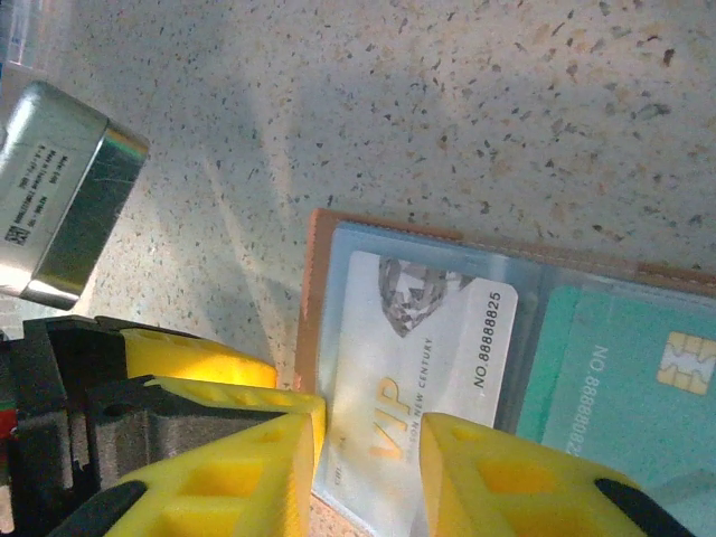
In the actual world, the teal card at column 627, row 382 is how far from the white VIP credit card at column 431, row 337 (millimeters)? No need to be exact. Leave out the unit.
49
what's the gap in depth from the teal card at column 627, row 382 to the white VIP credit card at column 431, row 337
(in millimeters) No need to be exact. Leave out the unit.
31
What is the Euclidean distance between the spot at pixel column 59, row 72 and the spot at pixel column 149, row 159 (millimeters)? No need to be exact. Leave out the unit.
164
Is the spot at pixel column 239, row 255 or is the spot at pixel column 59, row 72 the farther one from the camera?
spot at pixel column 59, row 72
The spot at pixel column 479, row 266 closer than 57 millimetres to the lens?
No.
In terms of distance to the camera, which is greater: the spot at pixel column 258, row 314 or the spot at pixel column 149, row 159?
spot at pixel column 149, row 159
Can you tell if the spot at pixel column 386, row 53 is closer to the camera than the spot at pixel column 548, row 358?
No.
